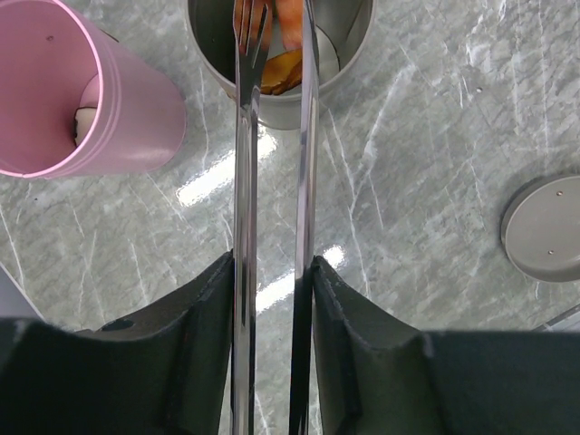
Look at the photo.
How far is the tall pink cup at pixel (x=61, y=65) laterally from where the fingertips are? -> Left by 0.183 m
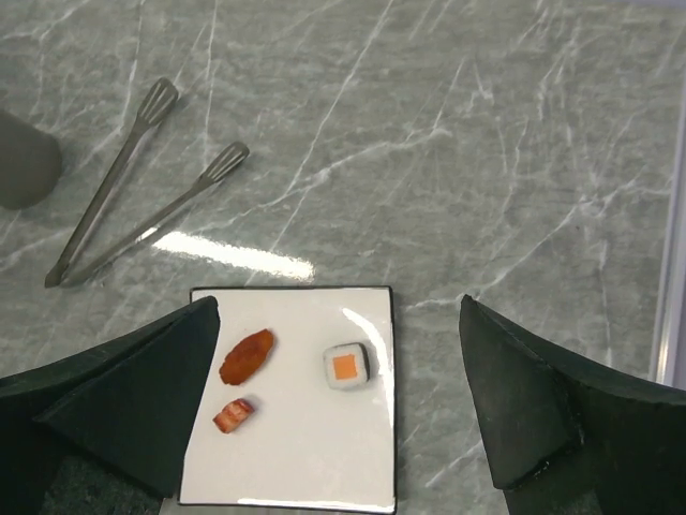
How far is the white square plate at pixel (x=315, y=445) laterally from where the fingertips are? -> Left by 0.030 m
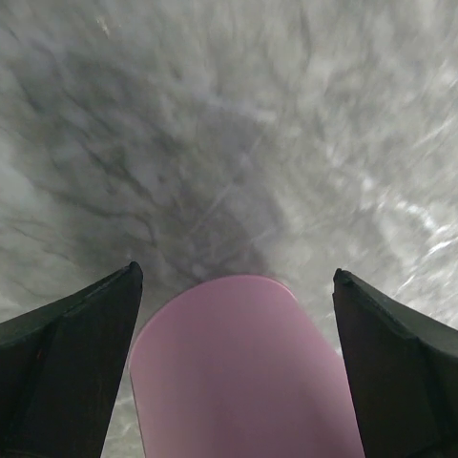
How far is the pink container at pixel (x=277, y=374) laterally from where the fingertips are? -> Right by 0.017 m
